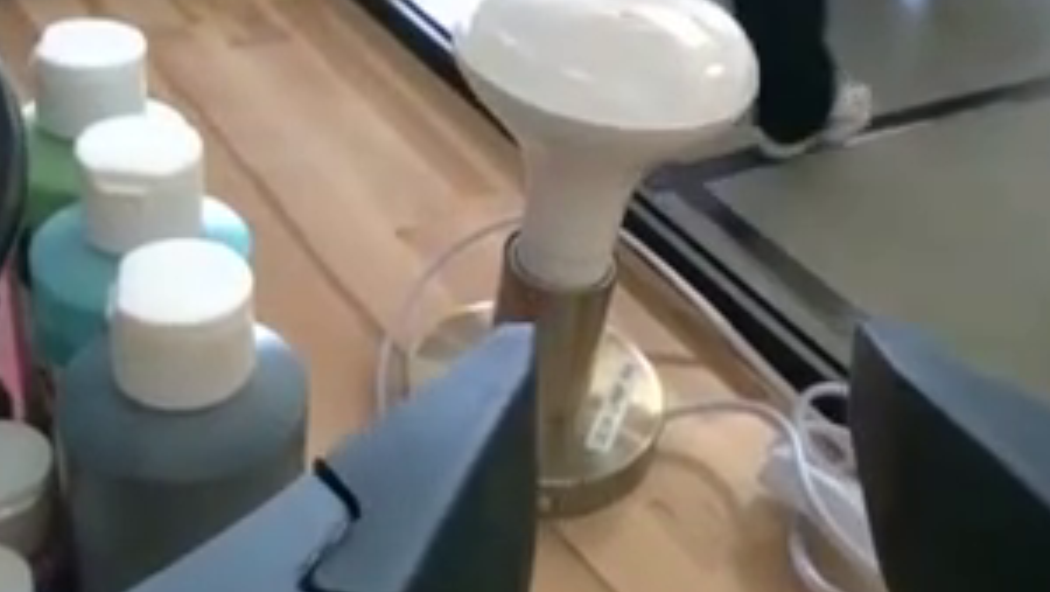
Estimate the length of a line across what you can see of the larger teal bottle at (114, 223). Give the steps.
Physical size ≈ 4.2 cm
Opposite edges: (30, 274), (201, 172)
Size in pixels = √((201 - 30)² + (274 - 172)²) = 199 px
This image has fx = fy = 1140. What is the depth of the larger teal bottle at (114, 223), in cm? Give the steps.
Depth = focal length · physical size / size in pixels = 1140 · 4.2 / 199 = 24.1 cm
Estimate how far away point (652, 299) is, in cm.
51.3
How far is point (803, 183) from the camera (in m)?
2.380
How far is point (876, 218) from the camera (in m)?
2.325
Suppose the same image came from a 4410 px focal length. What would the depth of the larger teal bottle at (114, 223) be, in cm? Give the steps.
Depth = focal length · physical size / size in pixels = 4410 · 4.2 / 199 = 93.1 cm
